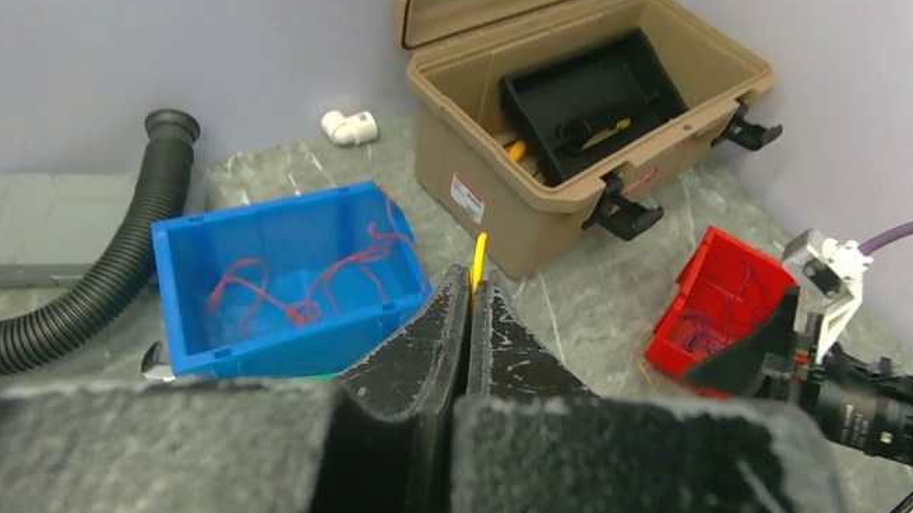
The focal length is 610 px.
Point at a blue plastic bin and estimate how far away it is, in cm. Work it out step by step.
Location: (302, 232)
Edge pixels: (163, 313), (419, 263)
Span in pixels = sqrt((419 - 163)**2 + (313 - 263)**2) = 261 px
Actual span ~ 23.9 cm
Distance = focal length * actual span / span in pixels = 610 * 23.9 / 261 = 55.9 cm
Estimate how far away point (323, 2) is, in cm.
67.1
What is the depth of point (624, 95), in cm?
89.7
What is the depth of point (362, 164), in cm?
77.8
